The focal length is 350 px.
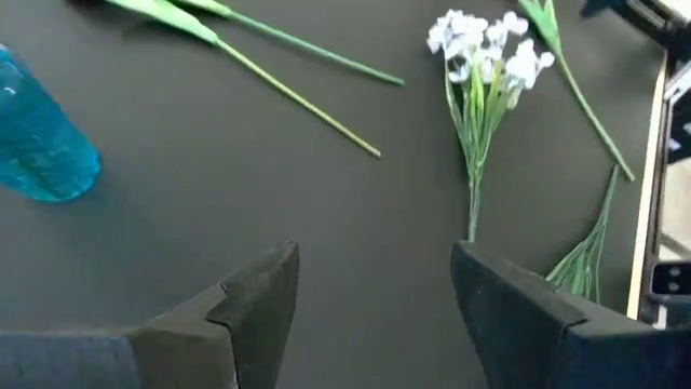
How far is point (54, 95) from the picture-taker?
10.44 inches

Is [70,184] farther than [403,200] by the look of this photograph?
No

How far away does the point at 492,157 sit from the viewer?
0.385 meters

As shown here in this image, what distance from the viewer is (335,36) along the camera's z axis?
36.5cm

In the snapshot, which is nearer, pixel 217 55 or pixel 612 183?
pixel 217 55

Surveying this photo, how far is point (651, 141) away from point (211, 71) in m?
0.576

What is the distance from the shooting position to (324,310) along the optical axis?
283mm

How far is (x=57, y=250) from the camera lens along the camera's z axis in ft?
0.781

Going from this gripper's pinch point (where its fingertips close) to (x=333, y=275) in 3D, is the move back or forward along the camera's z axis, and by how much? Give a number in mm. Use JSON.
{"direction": "forward", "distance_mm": 184}

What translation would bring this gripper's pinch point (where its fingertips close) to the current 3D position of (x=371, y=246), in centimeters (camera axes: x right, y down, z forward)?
(1.1, 2.5, 20.2)

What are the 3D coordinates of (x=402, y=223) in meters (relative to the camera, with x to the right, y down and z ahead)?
(0.051, 0.024, 0.327)

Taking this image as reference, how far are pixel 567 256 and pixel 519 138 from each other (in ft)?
0.459

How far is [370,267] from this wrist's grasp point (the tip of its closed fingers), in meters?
0.201

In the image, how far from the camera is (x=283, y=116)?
32.0 cm

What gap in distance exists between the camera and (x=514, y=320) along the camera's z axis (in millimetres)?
73

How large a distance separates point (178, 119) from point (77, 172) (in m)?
0.084

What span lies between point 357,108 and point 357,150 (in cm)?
4.6

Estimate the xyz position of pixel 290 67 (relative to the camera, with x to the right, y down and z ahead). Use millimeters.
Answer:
(-55, -126, 338)

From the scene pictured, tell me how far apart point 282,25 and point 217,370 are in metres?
0.359

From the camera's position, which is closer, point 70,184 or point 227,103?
point 70,184

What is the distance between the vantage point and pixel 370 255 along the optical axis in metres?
0.308

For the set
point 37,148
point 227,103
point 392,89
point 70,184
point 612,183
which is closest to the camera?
point 37,148

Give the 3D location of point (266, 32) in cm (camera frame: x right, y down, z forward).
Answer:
(-8.0, -16.1, 34.0)

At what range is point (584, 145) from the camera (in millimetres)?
438

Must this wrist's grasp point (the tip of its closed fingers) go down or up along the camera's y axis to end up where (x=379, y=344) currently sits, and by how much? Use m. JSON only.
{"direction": "down", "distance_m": 0.102}

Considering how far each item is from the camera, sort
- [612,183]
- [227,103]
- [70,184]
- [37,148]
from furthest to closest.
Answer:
[612,183] > [227,103] > [70,184] > [37,148]

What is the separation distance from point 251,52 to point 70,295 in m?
0.244
